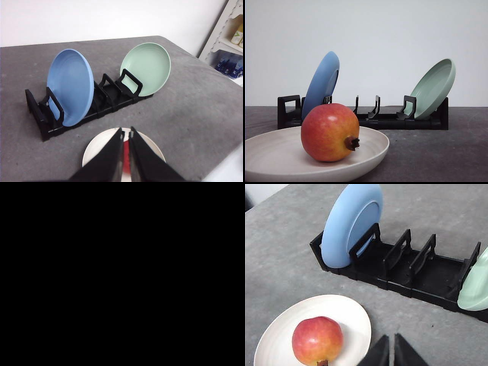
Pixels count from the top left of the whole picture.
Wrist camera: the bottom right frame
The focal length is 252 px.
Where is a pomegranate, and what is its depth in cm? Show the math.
Position in the image: (318, 341)
Edge pixels: (293, 332), (341, 351)
Size in the image = √((341 - 293)² + (351 - 332)²) = 52 px
True size ≈ 7.9 cm
Depth = focal length · true size / size in the image = 252 · 7.9 / 52 = 38.3 cm
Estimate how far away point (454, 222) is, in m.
0.64
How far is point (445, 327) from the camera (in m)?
0.44
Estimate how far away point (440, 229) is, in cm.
62.7
